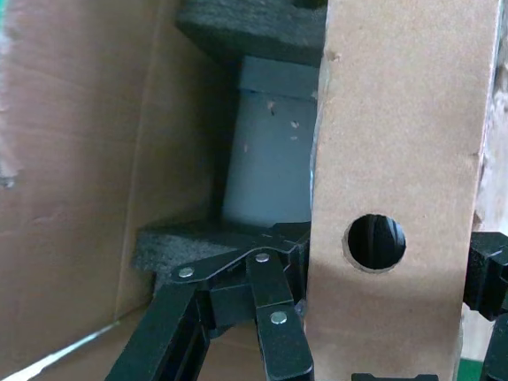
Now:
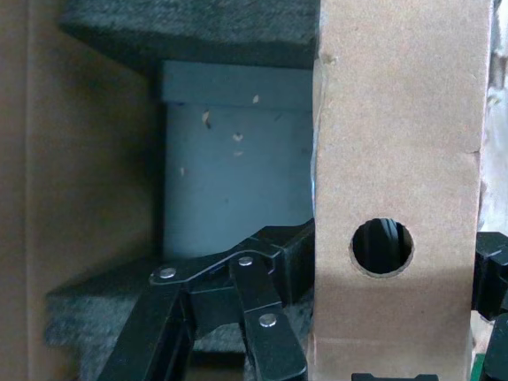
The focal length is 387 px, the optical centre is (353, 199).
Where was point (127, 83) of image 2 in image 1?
[211, 71]
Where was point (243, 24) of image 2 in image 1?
[316, 32]
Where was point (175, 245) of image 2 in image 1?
[233, 207]
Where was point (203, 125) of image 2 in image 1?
[268, 112]
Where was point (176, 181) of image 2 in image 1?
[240, 156]
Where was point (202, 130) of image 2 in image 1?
[266, 116]
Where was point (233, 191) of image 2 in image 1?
[285, 169]
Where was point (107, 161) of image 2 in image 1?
[190, 132]
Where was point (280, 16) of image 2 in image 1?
hidden
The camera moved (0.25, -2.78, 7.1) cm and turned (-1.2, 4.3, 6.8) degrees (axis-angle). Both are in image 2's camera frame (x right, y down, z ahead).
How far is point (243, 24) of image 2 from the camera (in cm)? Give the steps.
Match in image 1: (316, 32)
Lens distortion: small
Without the rotation = (316, 32) rotated by (1.2, -4.3, -6.8) degrees = (265, 28)
Disparity in x = 265 - 243 = 22 px
Pixels from centre = 265 - 353 = -88 px
Depth = (focal length * move right - pixels from centre * move ahead) / disparity = (387 * 0.25 - (-88) * 7.1) / 22 = (96.75 - (-624.8)) / 22 = 721.55 / 22 = 32.8 cm
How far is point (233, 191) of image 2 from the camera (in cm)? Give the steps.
Match in image 1: (285, 169)
Lens distortion: small
Without the rotation = (285, 169) rotated by (1.2, -4.3, -6.8) degrees = (251, 170)
Disparity in y = 170 - 191 = -21 px
Pixels from centre = 170 - 199 = -29 px
Depth = (focal length * move down - pixels from centre * move ahead) / disparity = (387 * (-2.78) - (-29) * 7.1) / (-21) = (-1075.86 - (-205.9)) / (-21) = -869.96 / (-21) = 41.4 cm
